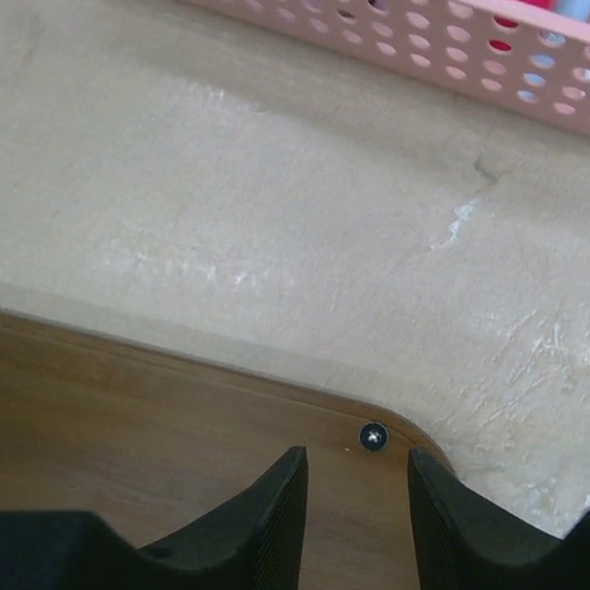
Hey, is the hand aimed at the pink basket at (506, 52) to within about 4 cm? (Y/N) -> N
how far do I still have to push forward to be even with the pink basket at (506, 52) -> 11.3 cm
